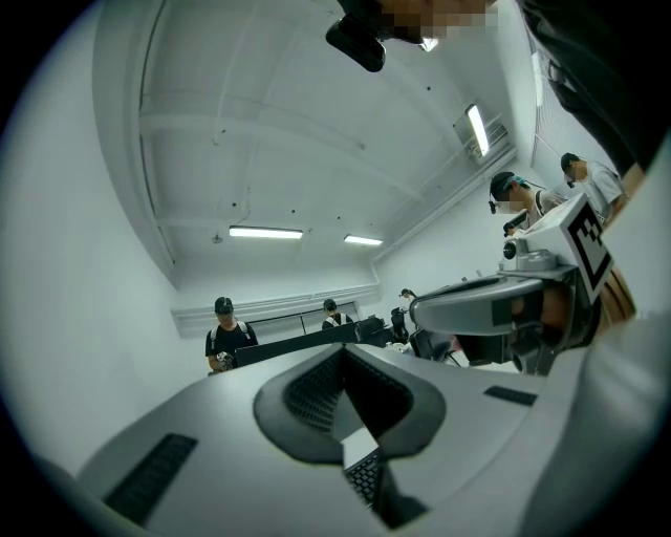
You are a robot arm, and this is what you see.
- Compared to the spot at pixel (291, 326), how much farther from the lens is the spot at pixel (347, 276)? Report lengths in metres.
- 0.93 meters
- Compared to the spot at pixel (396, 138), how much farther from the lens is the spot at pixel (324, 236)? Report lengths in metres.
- 1.71 meters
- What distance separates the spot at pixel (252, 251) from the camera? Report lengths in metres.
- 3.35 meters
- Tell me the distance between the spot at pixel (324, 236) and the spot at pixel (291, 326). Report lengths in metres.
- 2.31 meters
